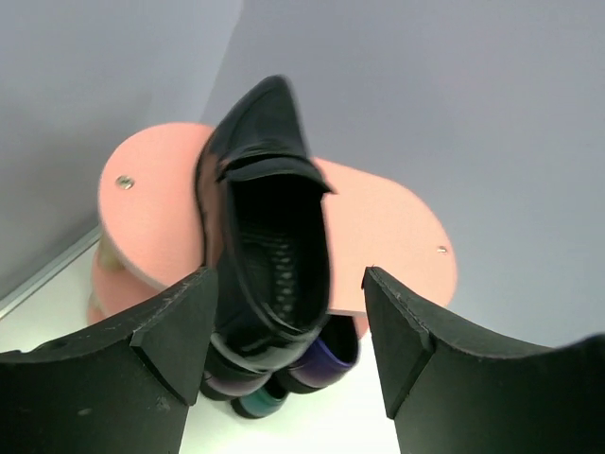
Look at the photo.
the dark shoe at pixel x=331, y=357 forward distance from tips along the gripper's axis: 0.063m
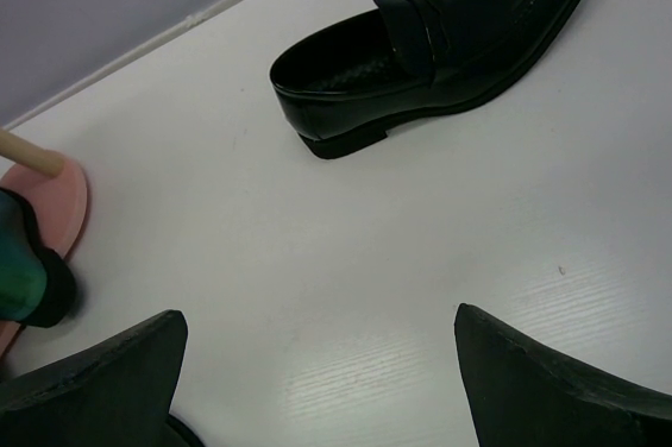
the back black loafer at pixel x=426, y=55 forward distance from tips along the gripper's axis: 0.296m
